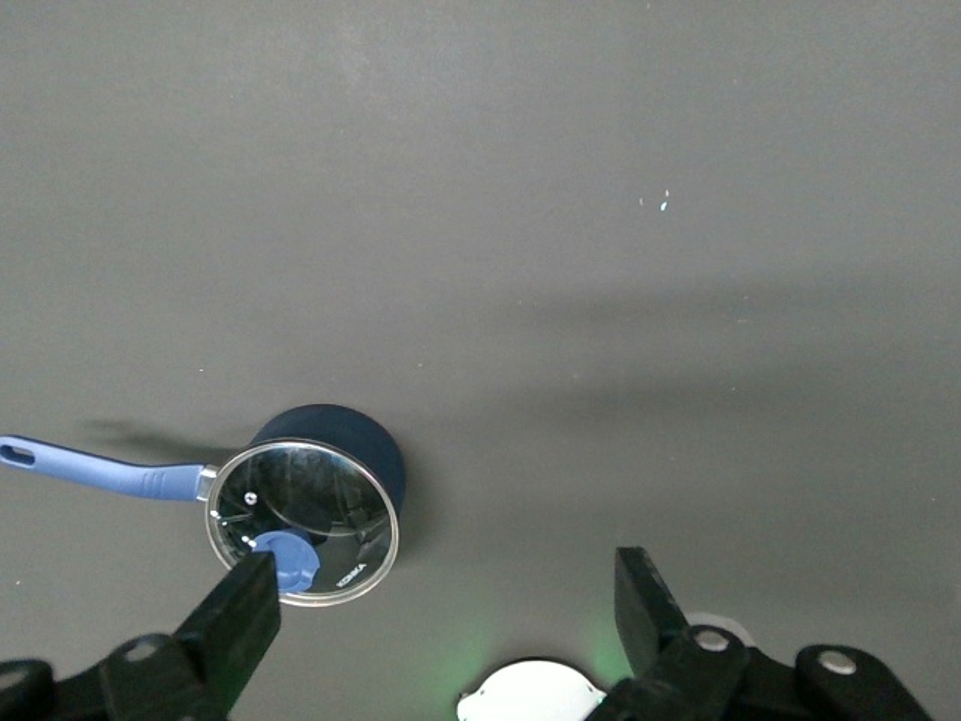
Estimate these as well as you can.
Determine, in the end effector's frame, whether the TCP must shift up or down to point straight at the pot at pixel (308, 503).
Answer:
You'd move down.
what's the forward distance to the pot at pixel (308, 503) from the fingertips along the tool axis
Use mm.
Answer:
339 mm along the approach axis.
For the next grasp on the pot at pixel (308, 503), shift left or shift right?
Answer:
Confirmed: left.
